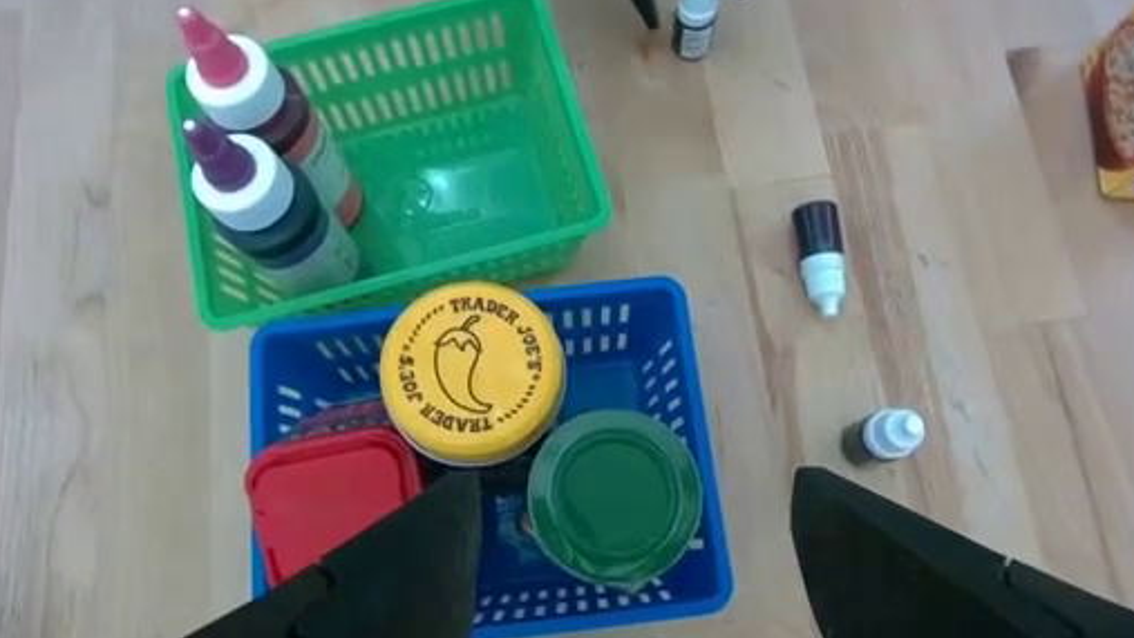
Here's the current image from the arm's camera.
<question>Tell me the width of the green-lidded jar located at (613, 495) in the real world. Use a full sentence.</question>
<answer>A grasp on the green-lidded jar located at (613, 495) requires a jaw opening of about 44 millimetres.</answer>
<question>dist the yellow-lidded jar located at (477, 372) to the red-lidded tub located at (332, 507)? Use a full sentence.</question>
<answer>The distance from the yellow-lidded jar located at (477, 372) to the red-lidded tub located at (332, 507) is 55 millimetres.</answer>
<question>What's the depth to the red-lidded tub located at (332, 507)? Use a full sentence.</question>
<answer>From the viewpoint of this photo, the red-lidded tub located at (332, 507) is 196 millimetres away.</answer>
